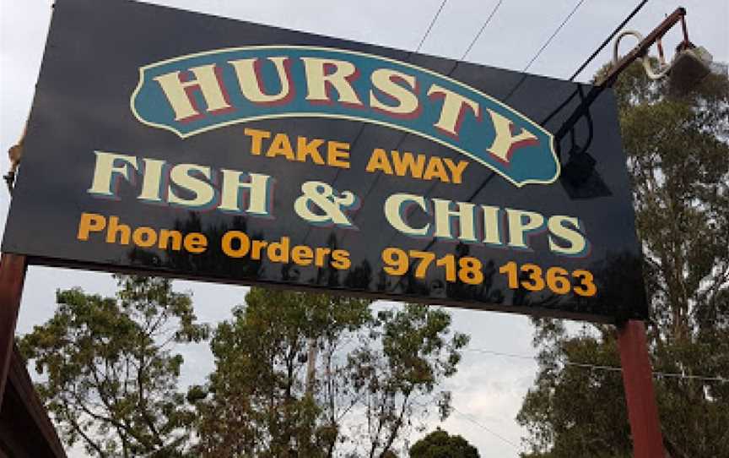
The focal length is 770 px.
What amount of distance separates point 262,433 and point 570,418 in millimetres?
8413

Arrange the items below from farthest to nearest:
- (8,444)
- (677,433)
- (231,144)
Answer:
(677,433) → (8,444) → (231,144)

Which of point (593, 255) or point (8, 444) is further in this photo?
point (8, 444)

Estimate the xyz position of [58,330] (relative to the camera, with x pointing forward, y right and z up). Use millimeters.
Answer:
(19938, -7934, -2637)

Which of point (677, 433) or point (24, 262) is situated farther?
point (677, 433)

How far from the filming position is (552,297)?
19.5ft

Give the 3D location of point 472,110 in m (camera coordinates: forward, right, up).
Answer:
(6.68, 0.94, 1.03)

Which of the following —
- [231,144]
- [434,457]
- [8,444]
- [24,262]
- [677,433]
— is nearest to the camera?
[24,262]

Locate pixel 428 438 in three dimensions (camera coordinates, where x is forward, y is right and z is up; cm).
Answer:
(3206, 266, -871)

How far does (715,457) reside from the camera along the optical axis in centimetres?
1780

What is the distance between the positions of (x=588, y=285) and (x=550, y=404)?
609 inches

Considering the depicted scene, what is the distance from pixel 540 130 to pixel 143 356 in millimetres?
16089

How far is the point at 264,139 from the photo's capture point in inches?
237

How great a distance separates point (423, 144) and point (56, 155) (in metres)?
2.86

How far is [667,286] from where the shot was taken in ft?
70.6

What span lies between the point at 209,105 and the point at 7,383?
8.25ft

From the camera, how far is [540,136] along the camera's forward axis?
6.75 meters

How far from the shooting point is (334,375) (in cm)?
1766

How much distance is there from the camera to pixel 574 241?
247 inches

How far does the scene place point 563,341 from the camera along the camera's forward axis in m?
21.3

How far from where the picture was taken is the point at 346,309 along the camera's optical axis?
17750 mm

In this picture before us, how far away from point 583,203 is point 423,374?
444 inches

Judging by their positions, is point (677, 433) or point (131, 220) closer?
point (131, 220)
